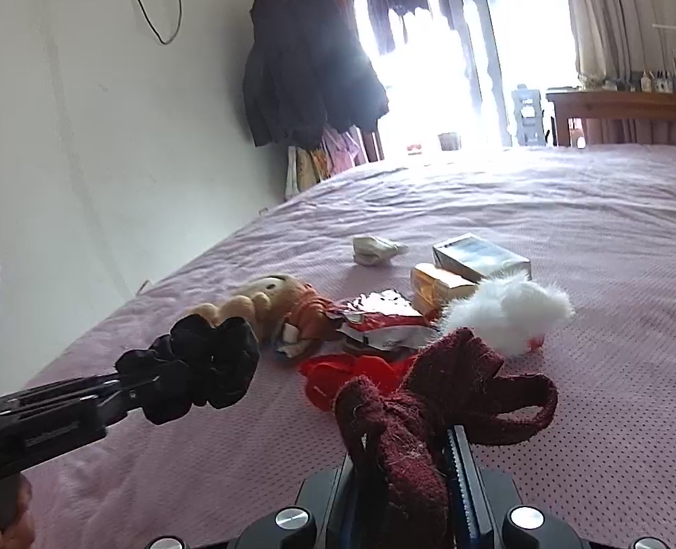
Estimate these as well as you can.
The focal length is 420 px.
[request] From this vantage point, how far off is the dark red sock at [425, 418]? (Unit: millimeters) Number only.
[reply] 113
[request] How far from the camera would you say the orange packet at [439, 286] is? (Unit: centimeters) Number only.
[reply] 34.1
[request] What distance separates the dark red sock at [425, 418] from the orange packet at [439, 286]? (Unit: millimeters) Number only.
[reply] 239
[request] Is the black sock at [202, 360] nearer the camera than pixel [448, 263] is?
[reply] Yes.
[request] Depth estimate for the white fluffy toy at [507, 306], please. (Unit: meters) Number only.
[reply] 0.256
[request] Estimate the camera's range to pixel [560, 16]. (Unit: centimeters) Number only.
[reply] 195.1
